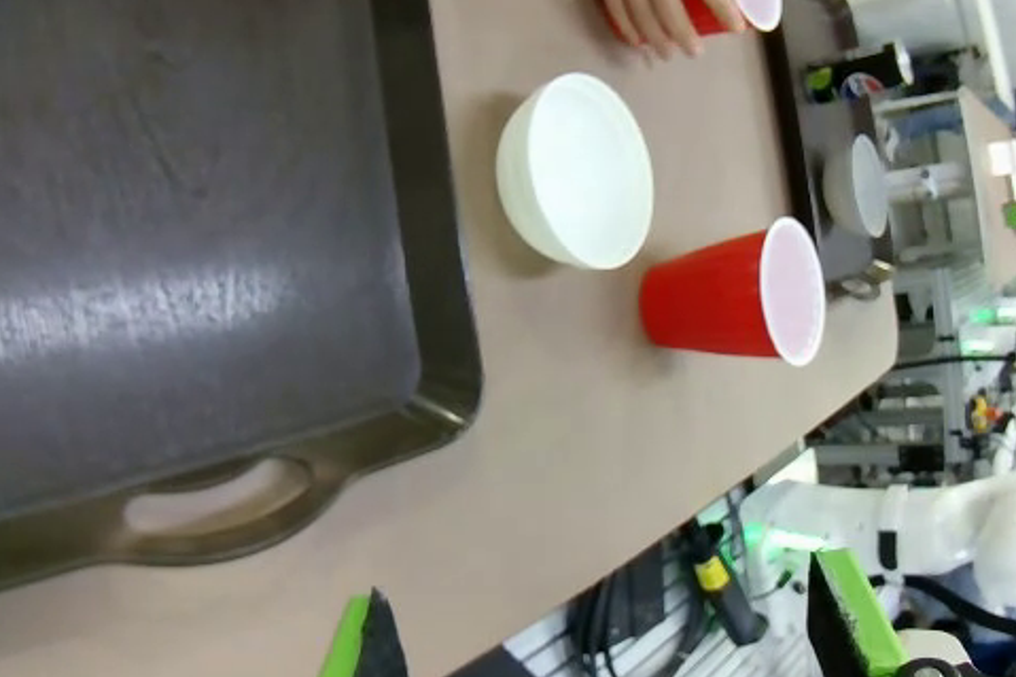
To set a cup down as far from the tray @ (177,253) as possible, which side of the image should it go on, right or left? -> Right
Does hugging the left side of the frame give more or less clearance from the red cup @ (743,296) than hugging the right side? -> More
